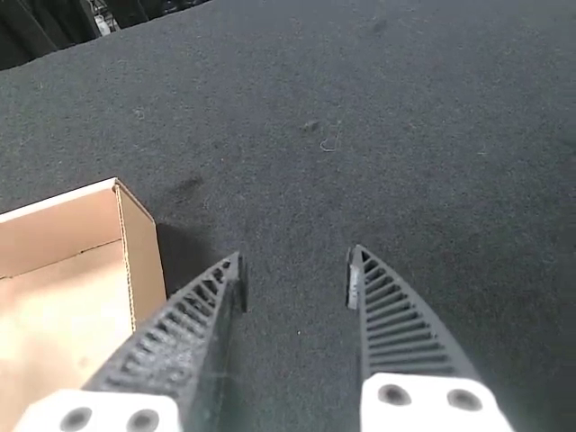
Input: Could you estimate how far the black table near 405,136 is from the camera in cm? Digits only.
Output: 26.0
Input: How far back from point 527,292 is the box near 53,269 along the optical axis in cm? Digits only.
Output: 5.1
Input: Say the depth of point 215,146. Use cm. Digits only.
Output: 28.3
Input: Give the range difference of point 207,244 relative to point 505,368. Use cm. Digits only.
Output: 5.8
